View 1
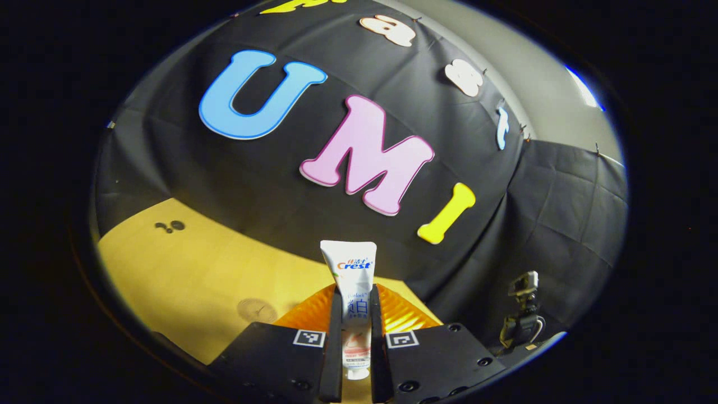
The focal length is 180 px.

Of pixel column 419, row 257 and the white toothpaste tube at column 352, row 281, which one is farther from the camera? Pixel column 419, row 257
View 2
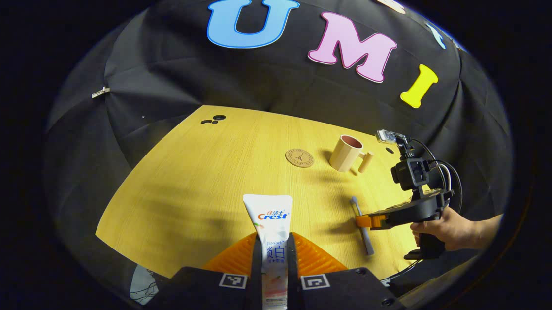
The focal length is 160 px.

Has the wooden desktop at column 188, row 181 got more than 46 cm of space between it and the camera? No
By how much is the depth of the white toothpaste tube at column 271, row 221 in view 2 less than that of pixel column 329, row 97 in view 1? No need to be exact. 30 cm
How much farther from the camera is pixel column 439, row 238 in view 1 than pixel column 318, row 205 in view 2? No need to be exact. 40 cm
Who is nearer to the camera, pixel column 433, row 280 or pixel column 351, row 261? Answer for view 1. Pixel column 351, row 261
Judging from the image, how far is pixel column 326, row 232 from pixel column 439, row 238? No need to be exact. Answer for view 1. 50 cm
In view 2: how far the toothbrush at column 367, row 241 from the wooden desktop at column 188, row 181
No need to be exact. 43 cm
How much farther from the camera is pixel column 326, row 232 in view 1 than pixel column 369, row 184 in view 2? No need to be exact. 16 cm
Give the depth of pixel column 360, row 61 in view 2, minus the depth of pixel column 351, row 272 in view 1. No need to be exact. 35 cm
